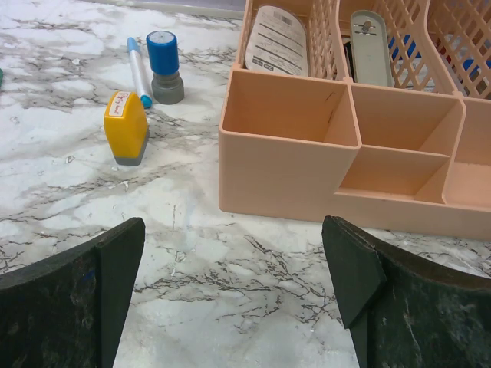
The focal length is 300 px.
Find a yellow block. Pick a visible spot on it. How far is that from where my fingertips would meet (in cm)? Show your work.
Where the fingertips would meet: pixel (233, 222), depth ≈ 14.9 cm
Yellow block: pixel (125, 118), depth ≈ 22.8 cm
Forward = object depth - fingertip depth = 22.8 - 14.9 = 7.9 cm
Right of the fingertips ≈ -8.5 cm
Down from the fingertips ≈ -6.9 cm
Distance = √(forward² + right² + down²) = √(7.9² + (-8.5)² + (-6.9)²) = 13.5 cm
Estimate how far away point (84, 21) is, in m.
0.396
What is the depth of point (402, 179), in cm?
23.8
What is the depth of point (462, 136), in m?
0.236
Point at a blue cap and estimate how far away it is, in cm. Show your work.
Position in the image: (161, 41)
Edge pixels: (149, 53), (177, 51)
Size in the image = √((177 - 149)² + (53 - 51)²) = 28 px
True size ≈ 2.6 cm
Depth = focal length · true size / size in the image = 300 · 2.6 / 28 = 27.9 cm
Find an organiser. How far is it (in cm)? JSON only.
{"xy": [394, 157], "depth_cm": 21.8}
